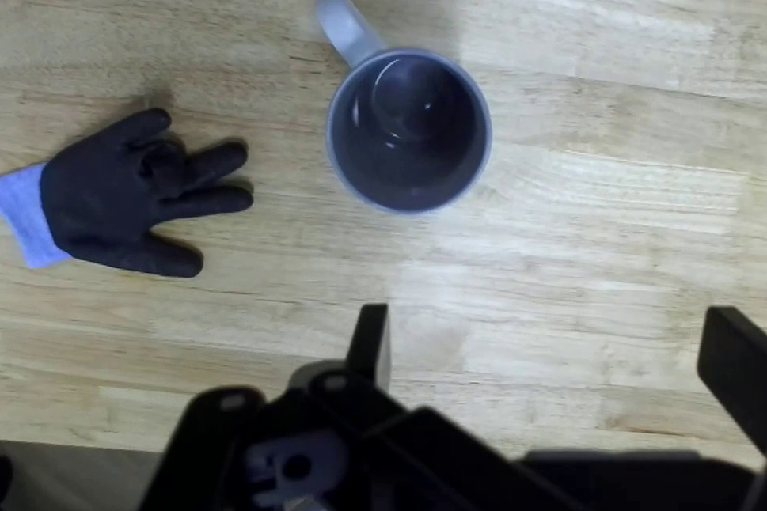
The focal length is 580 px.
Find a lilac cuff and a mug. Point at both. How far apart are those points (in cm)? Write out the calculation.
Lilac cuff: pixel (28, 214), depth ≈ 42.6 cm
Mug: pixel (408, 131), depth ≈ 40.1 cm
Offset in the image plane ≈ 28.5 cm
Depth offset = 42.6 - 40.1 = 2.5 cm
Total distance = √(offset in the image plane² + depth offset²) = √(28.5² + 2.5²) = 28.6 cm
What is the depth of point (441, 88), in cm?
38.7
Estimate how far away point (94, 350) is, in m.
0.485
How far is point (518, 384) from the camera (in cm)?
51.4
